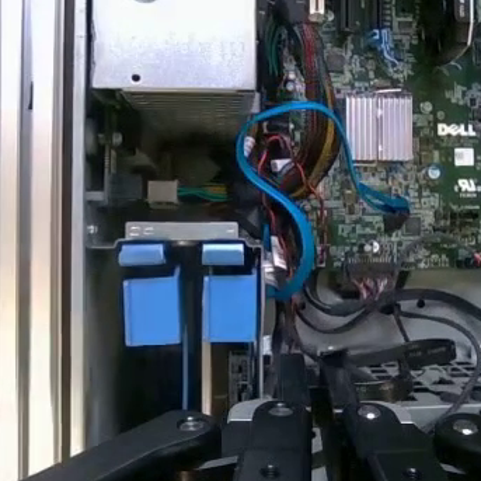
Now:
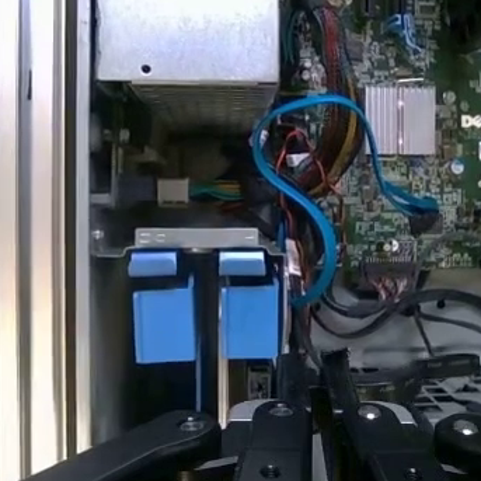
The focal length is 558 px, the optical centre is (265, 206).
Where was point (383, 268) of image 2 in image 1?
[364, 268]
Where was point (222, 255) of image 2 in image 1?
[204, 247]
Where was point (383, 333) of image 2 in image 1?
[364, 329]
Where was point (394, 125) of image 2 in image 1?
[374, 133]
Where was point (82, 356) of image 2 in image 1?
[76, 338]
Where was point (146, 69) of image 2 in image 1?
[136, 78]
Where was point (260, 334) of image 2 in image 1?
[239, 319]
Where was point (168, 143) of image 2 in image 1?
[162, 150]
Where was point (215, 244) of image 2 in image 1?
[199, 237]
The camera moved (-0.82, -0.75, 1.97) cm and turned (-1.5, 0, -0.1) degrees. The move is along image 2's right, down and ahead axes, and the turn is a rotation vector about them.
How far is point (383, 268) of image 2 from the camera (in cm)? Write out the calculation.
Match in image 1: (364, 268)
Lens distortion: small
With the camera's turn undone = (364, 268) rotated by (1.5, 0, 0.1) degrees = (364, 253)
Shift in x = 364 - 383 = -19 px
Pixels from centre = 364 - 265 = 99 px
Depth = (focal length * move right - pixels from centre * move ahead) / shift = (558 * (-0.82) - 99 * 1.97) / (-19) = (-457.56 - 195.03) / (-19) = -652.59 / (-19) = 34.3 cm
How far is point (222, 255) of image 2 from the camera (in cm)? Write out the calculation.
Match in image 1: (204, 247)
Lens distortion: small
With the camera's turn undone = (204, 247) rotated by (1.5, 0, 0.1) degrees = (204, 232)
Shift in y = 232 - 255 = -23 px
Pixels from centre = 232 - 206 = 26 px
Depth = (focal length * move down - pixels from centre * move ahead) / shift = (558 * (-0.75) - 26 * 1.97) / (-23) = (-418.5 - 51.22) / (-23) = -469.72 / (-23) = 20.4 cm
